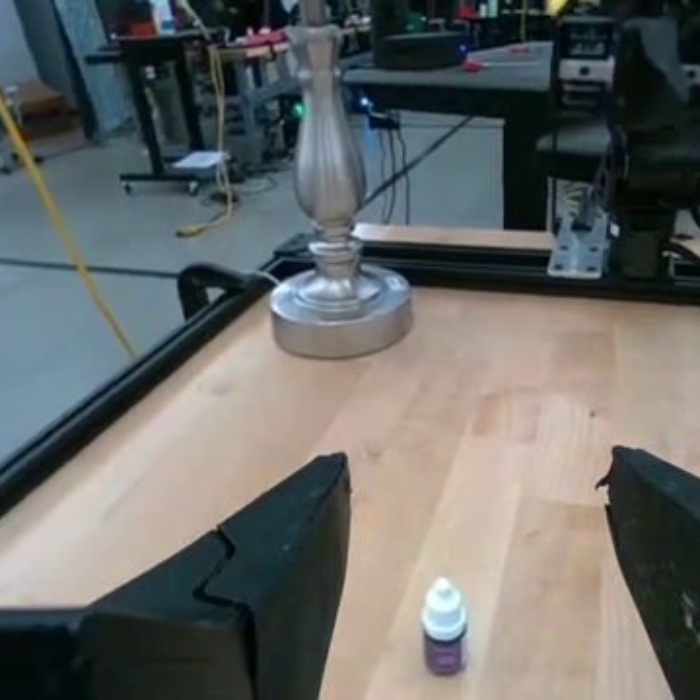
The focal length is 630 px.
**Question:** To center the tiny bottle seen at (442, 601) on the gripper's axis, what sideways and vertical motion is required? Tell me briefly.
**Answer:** Shift 0.1 cm to the right and 13.3 cm down.

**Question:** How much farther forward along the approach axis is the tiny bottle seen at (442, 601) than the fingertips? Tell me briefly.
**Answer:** 11.8 cm or so.

